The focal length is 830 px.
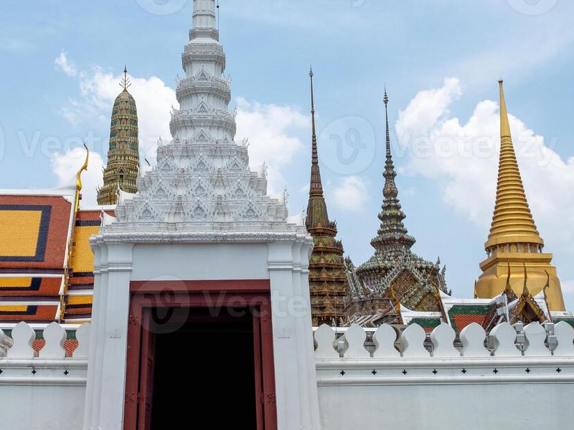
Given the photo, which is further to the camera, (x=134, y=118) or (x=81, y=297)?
(x=134, y=118)

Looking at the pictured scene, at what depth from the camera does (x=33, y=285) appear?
17667 mm

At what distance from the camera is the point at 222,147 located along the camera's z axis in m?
11.7

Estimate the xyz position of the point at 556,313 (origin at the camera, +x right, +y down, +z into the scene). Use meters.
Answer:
(6.88, 2.52, 22.25)

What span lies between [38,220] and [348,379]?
406 inches

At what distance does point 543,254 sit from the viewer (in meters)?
34.0

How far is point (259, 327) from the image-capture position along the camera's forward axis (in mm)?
10613

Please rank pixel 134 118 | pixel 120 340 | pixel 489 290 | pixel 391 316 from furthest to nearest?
pixel 134 118, pixel 489 290, pixel 391 316, pixel 120 340

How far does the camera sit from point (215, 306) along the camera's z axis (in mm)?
10772

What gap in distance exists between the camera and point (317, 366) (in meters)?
11.4

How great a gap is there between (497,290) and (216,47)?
23484 millimetres

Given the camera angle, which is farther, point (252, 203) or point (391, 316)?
point (391, 316)

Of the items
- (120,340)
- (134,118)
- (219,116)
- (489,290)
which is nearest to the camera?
(120,340)

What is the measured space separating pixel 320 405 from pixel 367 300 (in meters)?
29.3

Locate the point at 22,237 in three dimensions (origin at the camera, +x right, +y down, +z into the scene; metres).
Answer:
(-6.05, 0.54, 18.62)

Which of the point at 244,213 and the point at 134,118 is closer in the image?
the point at 244,213

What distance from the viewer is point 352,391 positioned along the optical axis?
11467mm

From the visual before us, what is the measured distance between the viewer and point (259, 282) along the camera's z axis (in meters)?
10.6

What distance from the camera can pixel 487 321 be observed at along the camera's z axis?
19.8 meters

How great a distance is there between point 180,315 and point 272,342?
1548mm

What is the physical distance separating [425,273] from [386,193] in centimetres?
679

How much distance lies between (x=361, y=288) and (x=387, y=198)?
21.6 ft

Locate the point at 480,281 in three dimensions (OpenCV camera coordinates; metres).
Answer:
(7.90, 2.72, 35.14)
